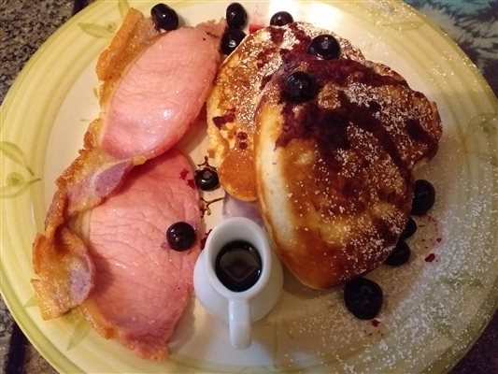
What distance separates the pancake at (340, 166) from the camera?
37.0 centimeters or so.
Depth estimate for the blueberry at (362, 298), please.
37.7 centimeters from the camera.
camera to point (285, 89) distance pls
I'd estimate 37.9 centimeters.
Please tell me the depth of point (294, 211) as seen from the camera.
36.7 centimeters.
distance camera point (348, 259)
About 37.1 centimeters from the camera.
